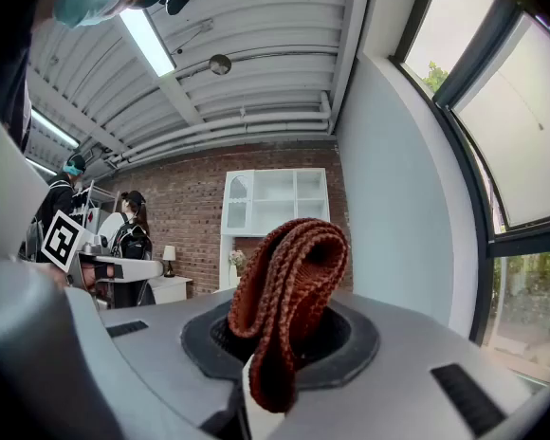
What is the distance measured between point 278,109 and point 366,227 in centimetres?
184.1

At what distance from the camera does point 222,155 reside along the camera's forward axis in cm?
190.2

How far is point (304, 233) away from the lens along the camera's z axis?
7.0 cm

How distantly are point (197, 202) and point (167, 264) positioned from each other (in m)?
0.936

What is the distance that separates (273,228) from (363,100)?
154.0cm

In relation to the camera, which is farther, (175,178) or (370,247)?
(175,178)

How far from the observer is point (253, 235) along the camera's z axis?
131.7 centimetres

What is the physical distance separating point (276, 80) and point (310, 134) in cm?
80.7

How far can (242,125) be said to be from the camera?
5.275 ft

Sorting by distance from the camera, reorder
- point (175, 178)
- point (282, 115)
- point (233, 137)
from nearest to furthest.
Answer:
point (282, 115)
point (233, 137)
point (175, 178)

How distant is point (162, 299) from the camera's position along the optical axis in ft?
3.769

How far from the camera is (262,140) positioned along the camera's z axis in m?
1.864

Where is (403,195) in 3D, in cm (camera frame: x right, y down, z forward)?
(76.1, -13.7, 66.2)

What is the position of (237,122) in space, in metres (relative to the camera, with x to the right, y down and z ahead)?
(-0.451, -1.132, 1.453)

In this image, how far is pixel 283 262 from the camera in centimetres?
6.6

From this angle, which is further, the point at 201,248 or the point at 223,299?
the point at 201,248

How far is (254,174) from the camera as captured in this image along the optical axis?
4.675 feet

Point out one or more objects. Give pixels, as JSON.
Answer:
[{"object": "folded red cloth", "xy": [286, 284]}]
